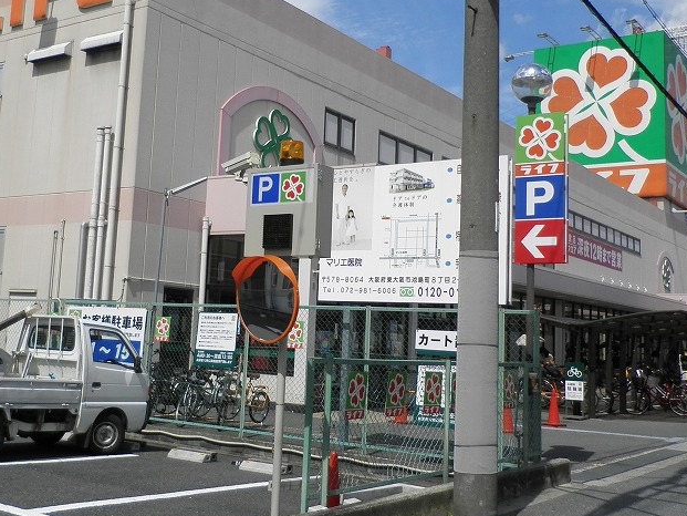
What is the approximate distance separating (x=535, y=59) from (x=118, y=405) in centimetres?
5422

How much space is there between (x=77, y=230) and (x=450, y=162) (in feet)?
28.5

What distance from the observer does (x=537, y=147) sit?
63.9 feet

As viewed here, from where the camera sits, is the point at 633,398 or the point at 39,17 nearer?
the point at 39,17

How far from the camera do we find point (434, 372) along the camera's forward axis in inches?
452

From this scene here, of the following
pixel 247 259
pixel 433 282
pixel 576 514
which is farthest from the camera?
pixel 433 282

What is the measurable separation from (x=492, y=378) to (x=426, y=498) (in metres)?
1.23

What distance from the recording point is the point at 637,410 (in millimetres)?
26748

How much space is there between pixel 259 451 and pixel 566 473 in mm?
4202

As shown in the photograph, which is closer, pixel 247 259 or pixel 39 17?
pixel 247 259

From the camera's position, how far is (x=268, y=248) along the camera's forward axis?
24.3ft

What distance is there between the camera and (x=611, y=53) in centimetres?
5873

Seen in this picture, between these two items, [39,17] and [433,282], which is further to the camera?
[39,17]

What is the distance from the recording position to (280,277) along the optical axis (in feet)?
23.2

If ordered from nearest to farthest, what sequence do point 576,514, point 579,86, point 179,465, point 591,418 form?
point 576,514, point 179,465, point 591,418, point 579,86

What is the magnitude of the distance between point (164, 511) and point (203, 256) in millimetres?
12438

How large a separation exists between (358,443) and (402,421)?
0.58 m

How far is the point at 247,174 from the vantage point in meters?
7.96

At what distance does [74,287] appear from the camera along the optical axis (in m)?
19.9

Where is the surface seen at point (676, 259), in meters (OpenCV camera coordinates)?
(18.92, 0.03, 52.27)

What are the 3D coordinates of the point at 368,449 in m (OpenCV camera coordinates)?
(0.29, 2.24, 10.64)

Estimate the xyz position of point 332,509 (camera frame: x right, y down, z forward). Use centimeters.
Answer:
(-9, 190, 685)

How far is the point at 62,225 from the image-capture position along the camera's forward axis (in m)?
20.3
